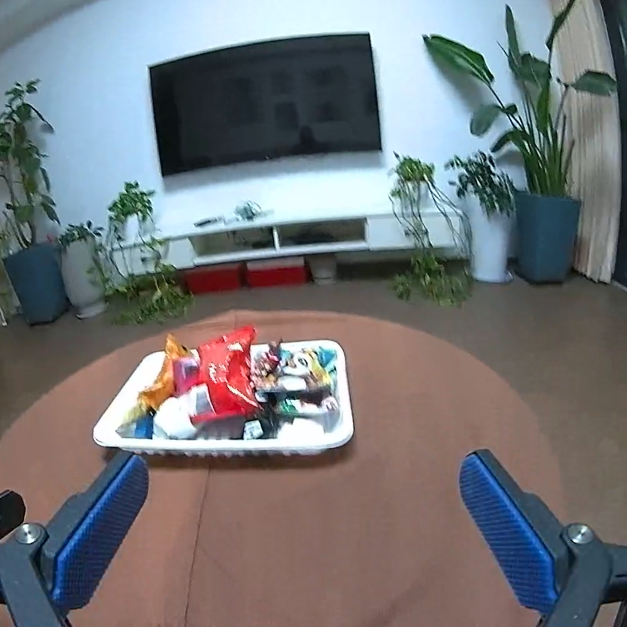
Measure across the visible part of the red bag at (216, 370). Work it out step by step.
Physical size: about 5.3 cm
Edges: (198, 371), (250, 370)
Size in pixels = sqrt((250 - 198)^2 + (371 - 370)^2) = 52 px
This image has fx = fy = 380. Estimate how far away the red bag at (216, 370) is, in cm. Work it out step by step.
Depth = focal length * physical size / size in pixels = 380 * 5.3 / 52 = 38.7 cm
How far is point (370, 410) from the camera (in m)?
0.399
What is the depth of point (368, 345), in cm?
52.7
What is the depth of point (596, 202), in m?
1.660
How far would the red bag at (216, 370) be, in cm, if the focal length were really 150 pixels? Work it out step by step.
Depth = focal length * physical size / size in pixels = 150 * 5.3 / 52 = 15.3 cm
